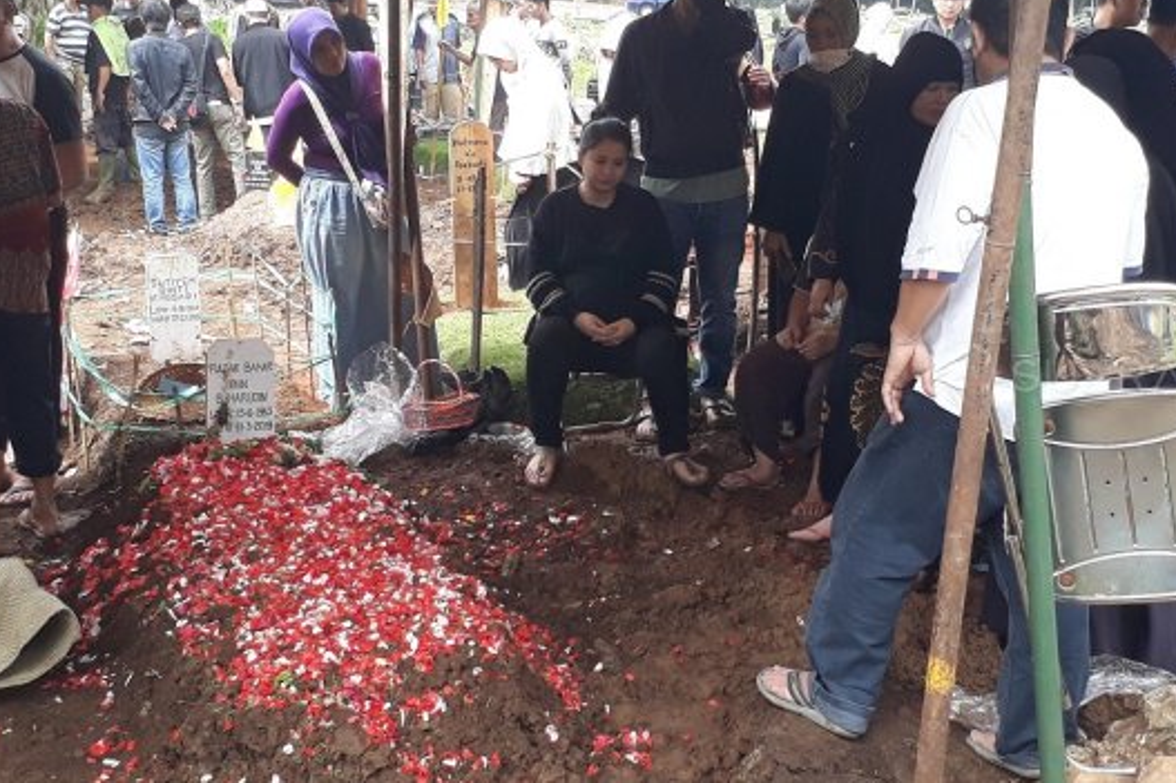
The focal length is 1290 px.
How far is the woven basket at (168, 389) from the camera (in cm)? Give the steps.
Opposite edges: (131, 395), (205, 395)
Real size ~ 33.1 cm
Size in the image = 205 - 131 = 74 px
Depth = focal length * real size / size in the image = 1290 * 33.1 / 74 = 577.0 cm
